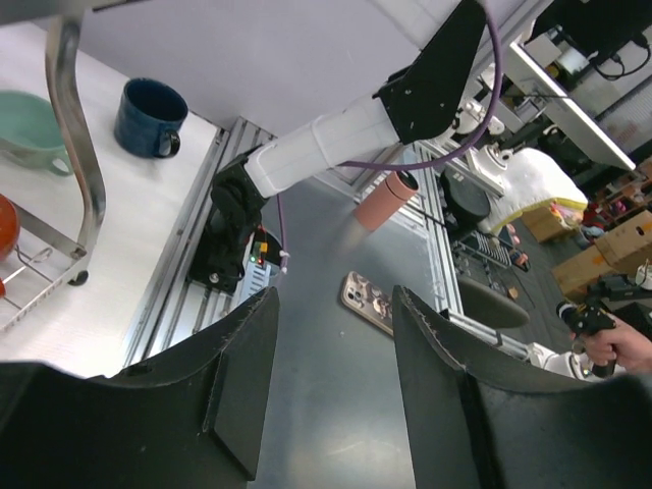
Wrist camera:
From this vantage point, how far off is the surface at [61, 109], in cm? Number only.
30
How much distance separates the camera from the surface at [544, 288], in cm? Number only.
321
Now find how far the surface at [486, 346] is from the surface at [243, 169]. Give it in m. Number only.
0.44
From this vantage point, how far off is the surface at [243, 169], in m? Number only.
0.49
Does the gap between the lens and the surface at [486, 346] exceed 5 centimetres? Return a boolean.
True
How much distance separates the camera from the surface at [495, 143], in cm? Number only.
135
